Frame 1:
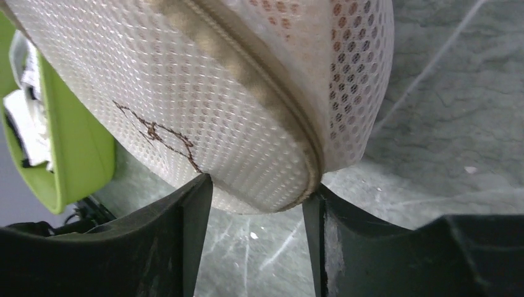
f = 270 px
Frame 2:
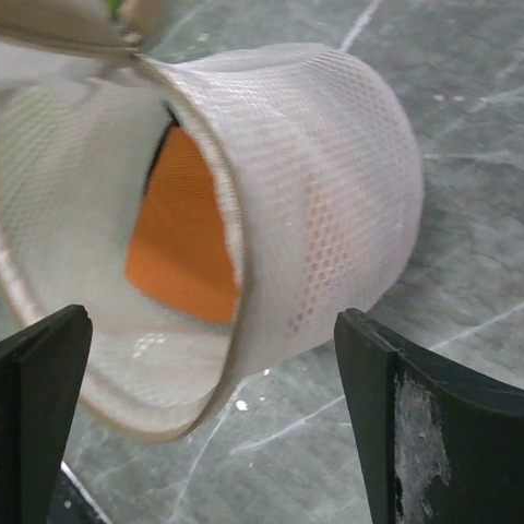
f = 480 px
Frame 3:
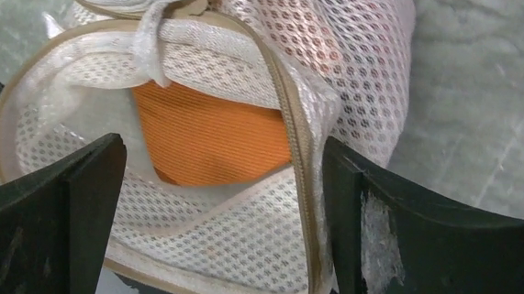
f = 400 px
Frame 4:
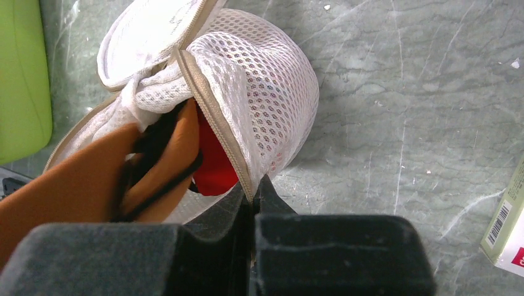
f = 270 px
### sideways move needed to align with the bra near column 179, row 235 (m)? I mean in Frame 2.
left: 0.022

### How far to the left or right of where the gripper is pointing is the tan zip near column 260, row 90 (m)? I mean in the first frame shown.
right: 0.004

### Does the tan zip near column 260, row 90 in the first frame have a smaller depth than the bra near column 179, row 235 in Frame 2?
yes

